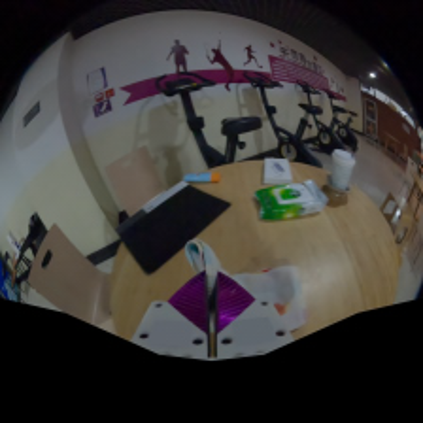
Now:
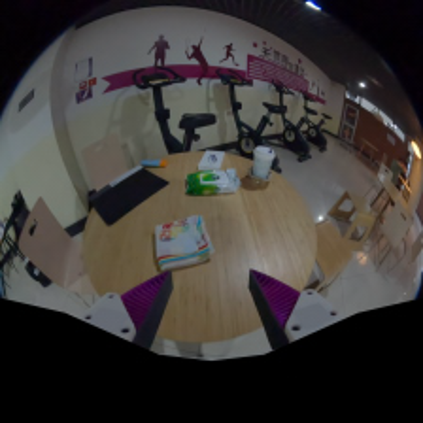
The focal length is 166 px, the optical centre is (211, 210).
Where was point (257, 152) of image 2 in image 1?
[339, 157]
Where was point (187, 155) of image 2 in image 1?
[243, 166]
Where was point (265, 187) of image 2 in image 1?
[346, 201]
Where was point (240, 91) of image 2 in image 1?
[271, 94]
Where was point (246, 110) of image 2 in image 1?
[279, 114]
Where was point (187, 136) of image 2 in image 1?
[230, 145]
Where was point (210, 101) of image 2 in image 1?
[242, 106]
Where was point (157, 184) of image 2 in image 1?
[215, 206]
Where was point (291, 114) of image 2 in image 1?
[320, 115]
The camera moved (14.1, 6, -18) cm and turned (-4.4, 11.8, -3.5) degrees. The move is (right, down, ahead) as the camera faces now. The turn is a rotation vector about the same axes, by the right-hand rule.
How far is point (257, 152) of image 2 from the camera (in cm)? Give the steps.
In image 1: (339, 157)
Lens distortion: too large to triangulate
Depth ≈ 62.8 cm
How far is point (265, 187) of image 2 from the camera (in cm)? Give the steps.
In image 1: (346, 201)
Lens distortion: too large to triangulate
Depth ≈ 70.0 cm
